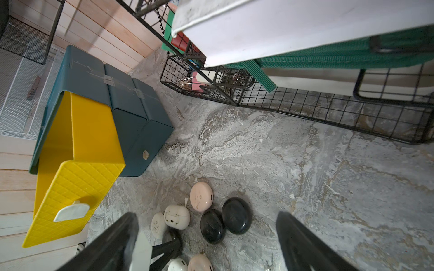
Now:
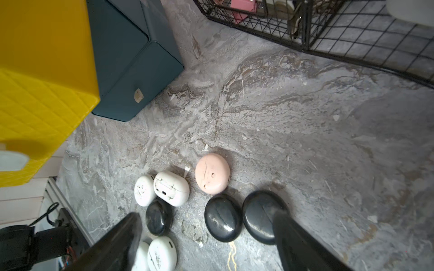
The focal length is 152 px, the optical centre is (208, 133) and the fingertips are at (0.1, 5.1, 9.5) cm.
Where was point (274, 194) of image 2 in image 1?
[240, 198]
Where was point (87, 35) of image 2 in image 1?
[115, 134]
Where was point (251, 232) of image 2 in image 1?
[230, 230]
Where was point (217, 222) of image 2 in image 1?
[209, 231]
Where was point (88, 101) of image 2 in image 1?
[120, 167]
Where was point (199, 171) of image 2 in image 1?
[192, 197]
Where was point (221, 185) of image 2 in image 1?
[207, 203]
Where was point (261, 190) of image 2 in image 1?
[231, 198]
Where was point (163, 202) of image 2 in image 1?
[172, 230]
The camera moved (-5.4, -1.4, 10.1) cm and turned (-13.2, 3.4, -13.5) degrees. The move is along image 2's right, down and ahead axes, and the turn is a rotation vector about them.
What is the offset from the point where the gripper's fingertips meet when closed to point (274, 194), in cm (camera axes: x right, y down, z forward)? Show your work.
Match in image 1: (240, 198)
Lens distortion: small
Without the rotation = (240, 198) rotated by (13.2, -3.4, 13.5) degrees = (218, 164)
Parallax in x = 218 - 274 = -56 px
Pixels from centre = 218 - 208 = 10 px
Depth = (focal length × move right - pixels from centre × move ahead) / parallax = (152 × (-5.4) - 10 × 10.1) / (-56) = (-820.8 - 101) / (-56) = -921.8 / (-56) = 16.5 cm
Right of the camera ≈ 7.3 cm
Down from the camera ≈ 6.2 cm
From the fingertips = (right, down, depth) - fingertips = (7.3, 6.2, 16.5) - (0.1, 5.1, 9.5) = (7.2, 1.1, 7.0) cm
If I closed now, would that point be between the fingertips? no
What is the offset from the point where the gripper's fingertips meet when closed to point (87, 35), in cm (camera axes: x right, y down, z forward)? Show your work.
Match in image 1: (115, 134)
Lens distortion: small, but non-square pixels can throw off triangulation
Depth by eye ≈ 12.9 cm
Right of the camera ≈ -10.3 cm
Down from the camera ≈ -7.8 cm
From the fingertips = (right, down, depth) - fingertips = (-10.3, -7.8, 12.9) - (0.1, 5.1, 9.5) = (-10.4, -12.9, 3.4) cm
If I closed now, would that point be between the fingertips? no
